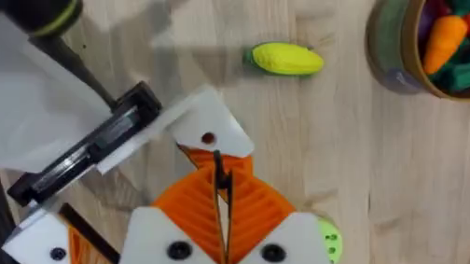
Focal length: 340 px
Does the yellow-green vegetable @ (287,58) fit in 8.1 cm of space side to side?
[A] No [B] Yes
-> B
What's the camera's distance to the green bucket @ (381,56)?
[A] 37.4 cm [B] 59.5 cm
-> A
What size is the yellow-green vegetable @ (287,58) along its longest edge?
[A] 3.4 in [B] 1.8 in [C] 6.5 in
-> A
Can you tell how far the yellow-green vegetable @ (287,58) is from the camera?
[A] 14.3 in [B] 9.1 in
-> A
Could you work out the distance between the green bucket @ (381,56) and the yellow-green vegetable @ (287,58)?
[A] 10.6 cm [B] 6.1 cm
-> A
